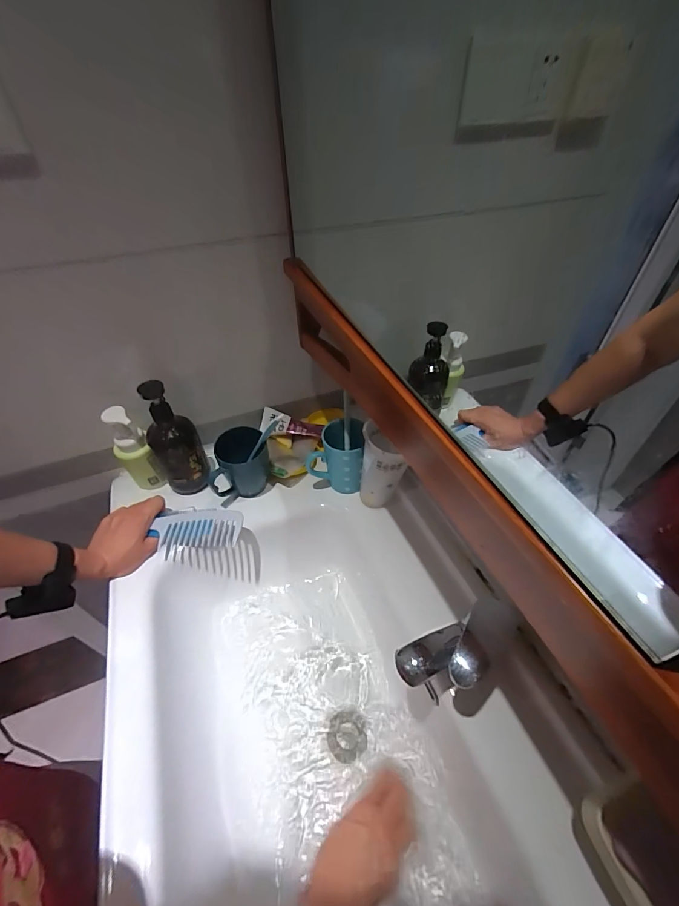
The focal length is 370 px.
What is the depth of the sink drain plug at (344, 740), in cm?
53.0
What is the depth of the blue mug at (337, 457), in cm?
65.1
